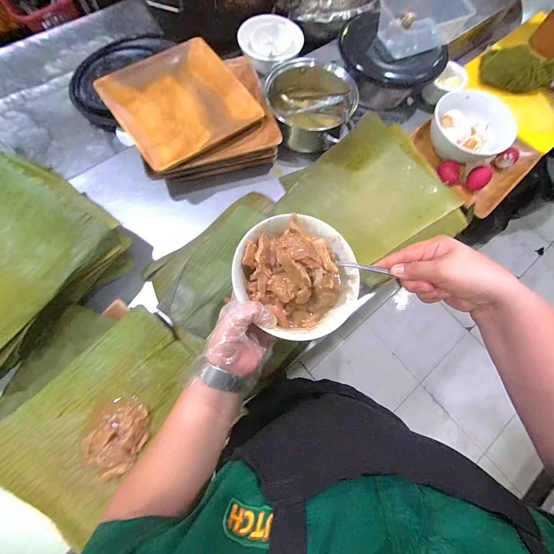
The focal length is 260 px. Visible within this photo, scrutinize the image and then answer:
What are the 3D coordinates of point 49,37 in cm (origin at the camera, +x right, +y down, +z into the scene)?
(-71.4, -75.0, 80.0)

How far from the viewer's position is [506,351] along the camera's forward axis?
266 mm

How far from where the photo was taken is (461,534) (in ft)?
0.548

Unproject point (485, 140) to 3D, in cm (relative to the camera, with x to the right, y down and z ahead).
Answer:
(48.0, -31.6, 58.9)

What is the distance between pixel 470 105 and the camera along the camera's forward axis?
0.596 metres

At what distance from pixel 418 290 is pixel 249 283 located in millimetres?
210

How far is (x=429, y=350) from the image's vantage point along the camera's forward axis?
1.311 metres

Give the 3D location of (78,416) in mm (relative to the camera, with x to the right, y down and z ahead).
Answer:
(-331, 233, 427)

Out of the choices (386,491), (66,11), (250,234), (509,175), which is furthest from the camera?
(66,11)

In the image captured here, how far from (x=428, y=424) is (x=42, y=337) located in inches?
63.52

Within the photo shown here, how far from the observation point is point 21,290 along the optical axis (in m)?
0.393

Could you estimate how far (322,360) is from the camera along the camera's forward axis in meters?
1.321

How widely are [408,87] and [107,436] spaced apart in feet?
3.137

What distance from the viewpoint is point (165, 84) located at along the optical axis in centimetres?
55.7

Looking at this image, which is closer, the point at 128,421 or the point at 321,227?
the point at 321,227

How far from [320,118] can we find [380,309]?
1053mm

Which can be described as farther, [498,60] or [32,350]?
[498,60]

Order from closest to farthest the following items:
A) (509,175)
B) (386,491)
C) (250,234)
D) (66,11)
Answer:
1. (386,491)
2. (250,234)
3. (509,175)
4. (66,11)

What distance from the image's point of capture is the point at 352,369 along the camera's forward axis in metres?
1.397

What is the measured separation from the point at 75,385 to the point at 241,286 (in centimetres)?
35.7

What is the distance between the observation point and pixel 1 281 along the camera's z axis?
1.320 ft

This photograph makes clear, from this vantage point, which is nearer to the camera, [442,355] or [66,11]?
[442,355]

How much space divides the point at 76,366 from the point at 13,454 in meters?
0.149
